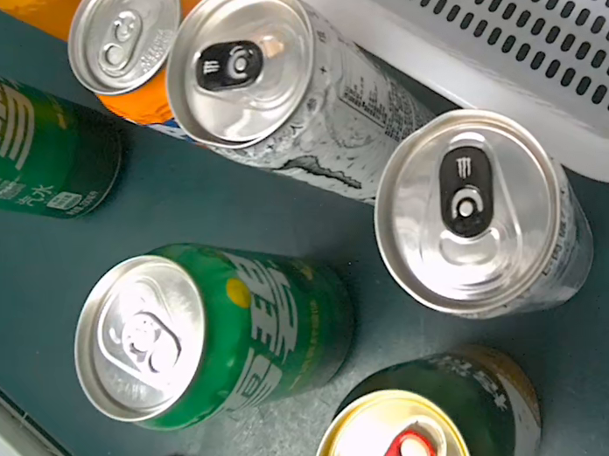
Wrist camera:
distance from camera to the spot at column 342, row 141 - 21.7 centimeters
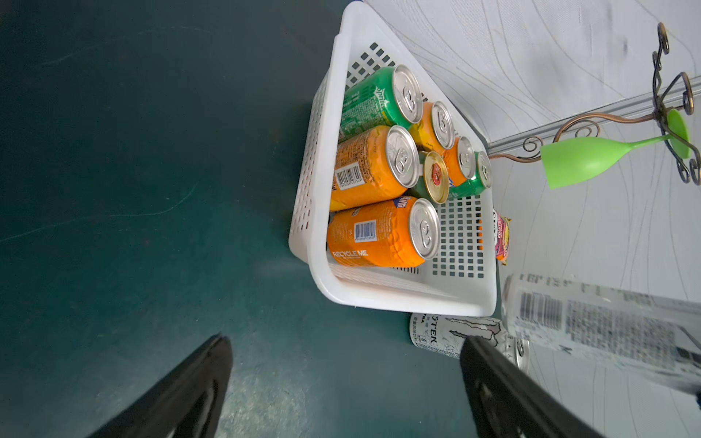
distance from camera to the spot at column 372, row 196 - 22.8 centimeters
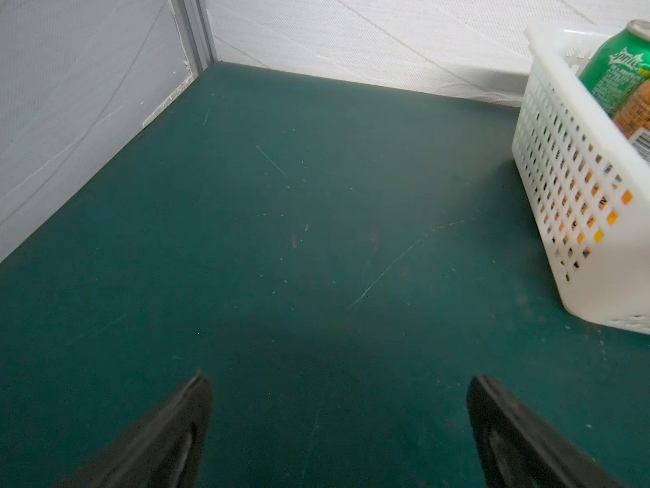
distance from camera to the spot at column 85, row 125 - 28.7 centimeters
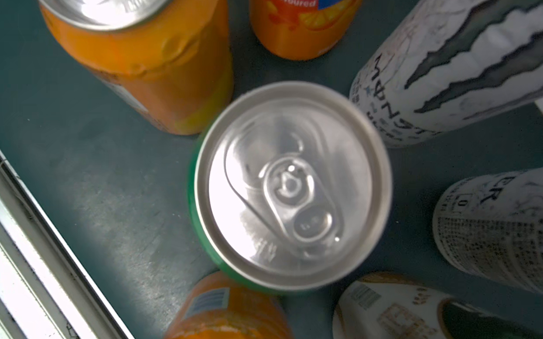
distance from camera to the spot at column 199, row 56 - 11.3 centimeters
